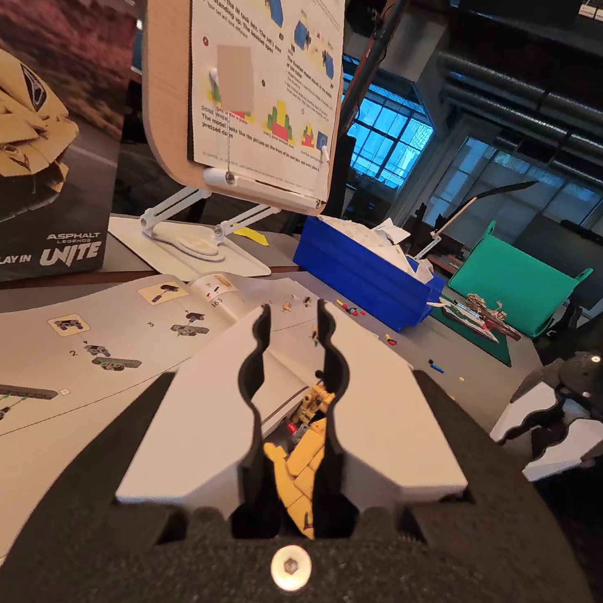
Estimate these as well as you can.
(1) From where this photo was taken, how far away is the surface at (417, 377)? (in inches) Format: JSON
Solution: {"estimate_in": 3.6}
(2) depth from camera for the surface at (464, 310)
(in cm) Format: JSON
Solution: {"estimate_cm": 113.3}
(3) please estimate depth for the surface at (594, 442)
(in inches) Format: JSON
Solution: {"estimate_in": 11.7}
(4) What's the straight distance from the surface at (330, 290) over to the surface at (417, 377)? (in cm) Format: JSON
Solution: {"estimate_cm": 57.3}
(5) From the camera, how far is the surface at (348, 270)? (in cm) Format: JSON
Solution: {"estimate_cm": 64.7}
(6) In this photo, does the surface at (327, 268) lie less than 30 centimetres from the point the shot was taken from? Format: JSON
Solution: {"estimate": false}
